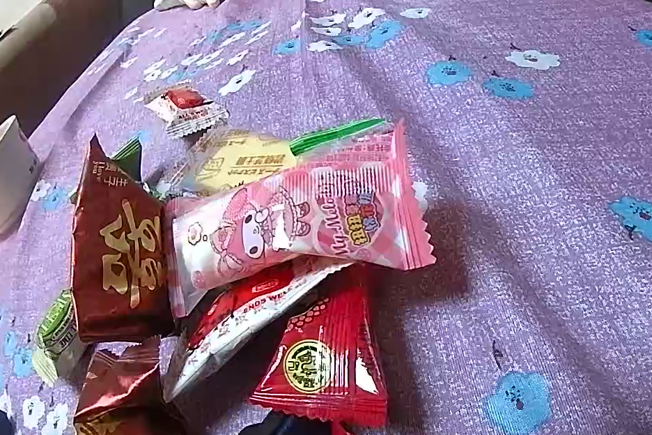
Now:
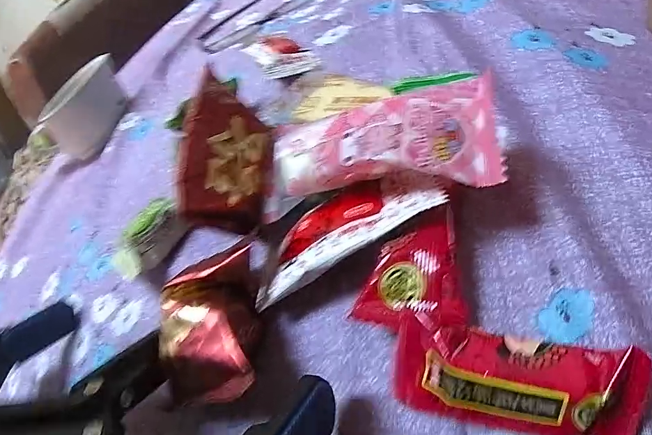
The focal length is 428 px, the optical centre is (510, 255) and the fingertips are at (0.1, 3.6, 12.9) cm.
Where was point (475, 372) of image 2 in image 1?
out of view
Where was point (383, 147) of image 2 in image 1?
[291, 233]
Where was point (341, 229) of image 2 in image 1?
[247, 304]
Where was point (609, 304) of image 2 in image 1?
[566, 386]
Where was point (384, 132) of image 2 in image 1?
[290, 213]
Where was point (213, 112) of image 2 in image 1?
[103, 197]
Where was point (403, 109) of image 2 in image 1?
[308, 182]
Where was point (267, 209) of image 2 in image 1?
[174, 301]
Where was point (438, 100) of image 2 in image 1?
[347, 168]
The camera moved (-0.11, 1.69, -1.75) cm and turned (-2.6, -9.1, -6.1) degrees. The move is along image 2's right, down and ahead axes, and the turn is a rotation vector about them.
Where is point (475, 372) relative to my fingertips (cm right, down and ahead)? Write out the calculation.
Match in image 1: out of view, so can't triangulate
Depth: about 9.9 cm
Right of the camera = (x - centre x) * depth / focal length = (475 - 510) * 9.9 / 428 = -0.8 cm
Down from the camera = (y - centre y) * depth / focal length = (372 - 255) * 9.9 / 428 = 2.7 cm
From the fingertips = (right, down, depth) - fingertips = (-0.8, 2.7, 9.9) - (0.1, 3.6, 12.9) = (-0.9, -0.9, -3.0) cm
Is that point where the fingertips would close? maybe
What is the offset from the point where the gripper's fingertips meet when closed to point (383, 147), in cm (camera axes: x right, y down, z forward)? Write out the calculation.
Match in image 1: (291, 233)
Lens distortion: large, but it mostly cancels out here
With the camera's turn undone = (291, 233) rotated by (2.6, 9.1, 6.1) degrees = (374, 197)
Parallax in y = 197 - 147 = 50 px
Pixels from centre = 197 - 255 = -58 px
Depth = (focal length * move down - pixels from centre * move ahead) / parallax = (428 * 1.69 - (-58) * (-1.75)) / 50 = (723.32 - 101.5) / 50 = 621.82 / 50 = 12.4 cm
Right of the camera: about -3.9 cm
Down from the camera: about -3.3 cm
From the fingertips = (right, down, depth) - fingertips = (-3.9, -3.3, 12.4) - (0.1, 3.6, 12.9) = (-4.0, -6.9, -0.5) cm
Is that point where the fingertips would close? no
